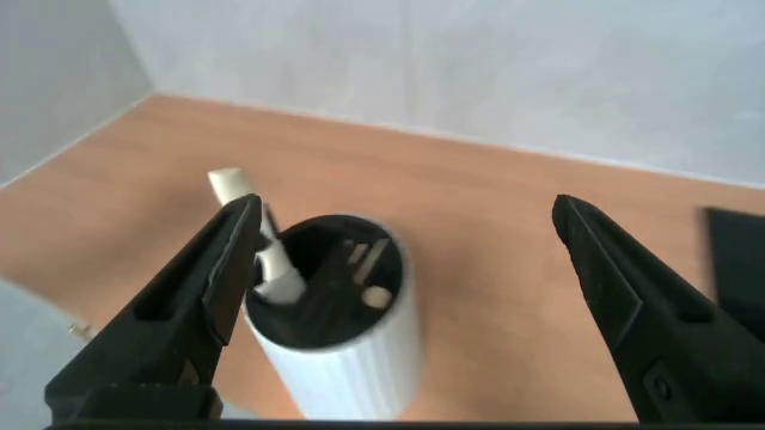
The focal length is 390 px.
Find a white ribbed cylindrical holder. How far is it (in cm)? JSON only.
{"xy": [352, 381], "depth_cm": 35.2}
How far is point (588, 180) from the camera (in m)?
0.73
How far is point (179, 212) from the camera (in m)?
0.79
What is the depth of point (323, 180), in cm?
81.8
